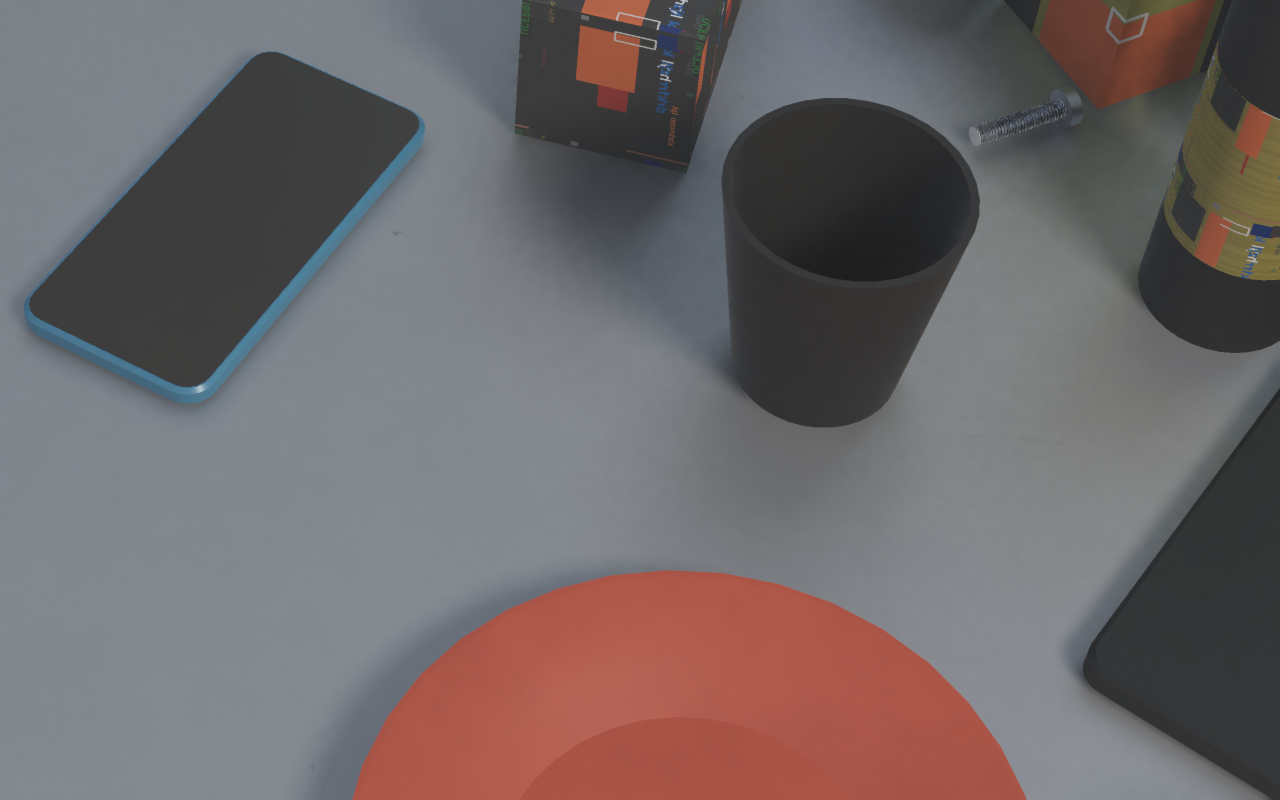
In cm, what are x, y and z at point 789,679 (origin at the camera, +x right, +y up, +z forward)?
(4.7, -8.8, 81.3)

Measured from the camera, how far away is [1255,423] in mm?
894

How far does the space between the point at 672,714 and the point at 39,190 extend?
311 millimetres

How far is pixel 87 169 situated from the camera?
0.939 metres

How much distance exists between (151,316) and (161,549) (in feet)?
0.305

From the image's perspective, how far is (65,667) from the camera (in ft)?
2.648

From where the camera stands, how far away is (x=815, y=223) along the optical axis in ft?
2.951

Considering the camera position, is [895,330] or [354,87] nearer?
[895,330]

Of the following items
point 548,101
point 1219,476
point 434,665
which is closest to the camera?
point 434,665

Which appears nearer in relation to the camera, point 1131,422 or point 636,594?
point 636,594

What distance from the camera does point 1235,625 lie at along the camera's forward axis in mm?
838

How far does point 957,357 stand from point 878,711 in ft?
0.532

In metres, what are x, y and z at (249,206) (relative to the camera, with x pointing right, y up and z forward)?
(-0.140, 0.069, 0.923)

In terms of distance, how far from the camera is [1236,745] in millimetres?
809

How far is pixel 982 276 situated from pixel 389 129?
225mm

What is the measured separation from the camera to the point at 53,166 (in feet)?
3.078

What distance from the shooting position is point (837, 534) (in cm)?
86.3
